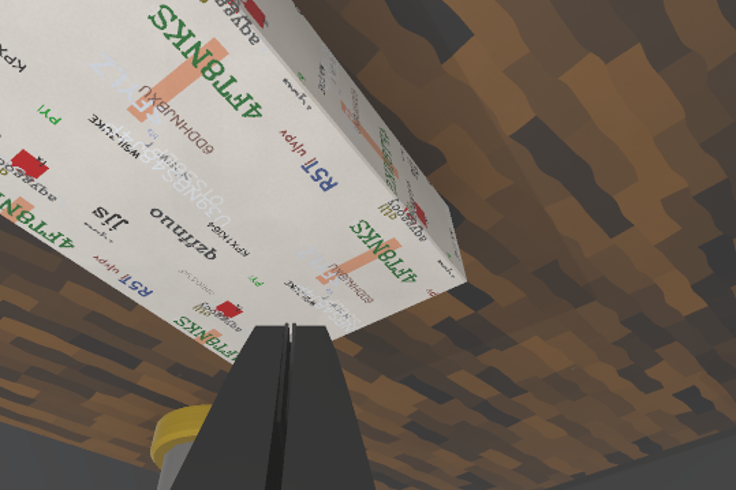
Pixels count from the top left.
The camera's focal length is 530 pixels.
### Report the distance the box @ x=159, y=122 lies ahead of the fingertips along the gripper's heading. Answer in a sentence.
To be level with the box @ x=159, y=122, the gripper must still advance 6.3 centimeters.

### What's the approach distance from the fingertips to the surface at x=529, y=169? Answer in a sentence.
In the pointing direction, the distance still to close between the jaws and the surface at x=529, y=169 is 11.2 centimeters.

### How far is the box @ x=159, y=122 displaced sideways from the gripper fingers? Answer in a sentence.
In the left-right direction, the box @ x=159, y=122 is displaced from the claw by 4.2 centimeters left.

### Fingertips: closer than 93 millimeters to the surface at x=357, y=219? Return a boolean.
true

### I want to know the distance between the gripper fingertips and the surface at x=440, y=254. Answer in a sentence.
The surface at x=440, y=254 is located 8.8 centimeters from the end effector's fingertips.

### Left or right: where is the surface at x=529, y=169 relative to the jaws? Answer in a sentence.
The side of the gripper that the surface at x=529, y=169 is on is the right.

